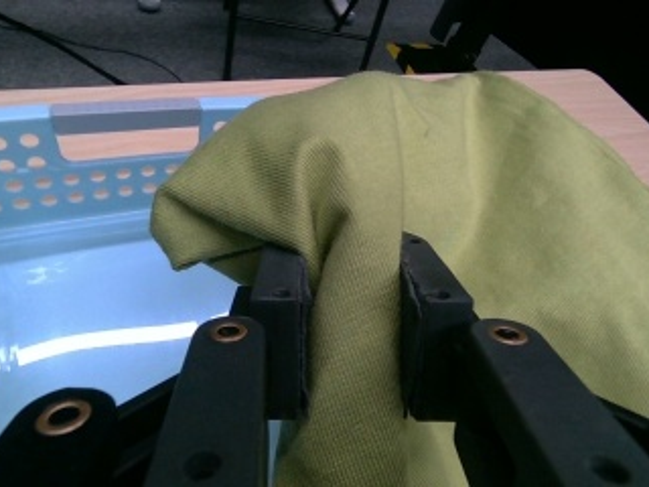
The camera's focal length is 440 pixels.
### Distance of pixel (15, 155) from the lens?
23 centimetres.

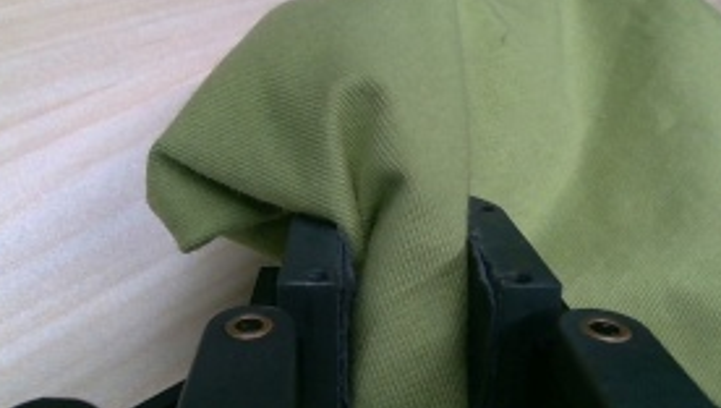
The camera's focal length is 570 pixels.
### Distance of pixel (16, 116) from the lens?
15 centimetres.

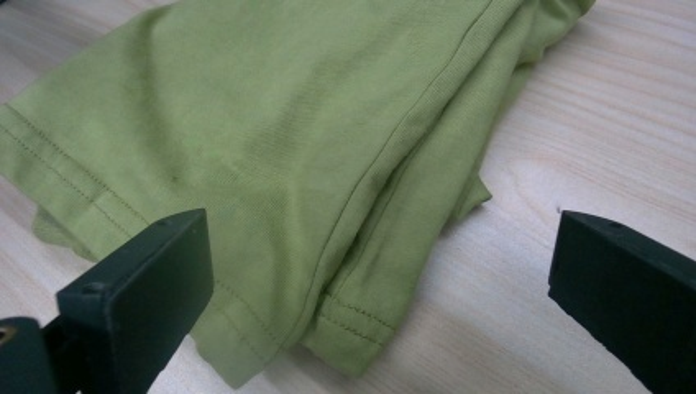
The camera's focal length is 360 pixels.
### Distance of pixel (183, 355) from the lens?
13 centimetres.

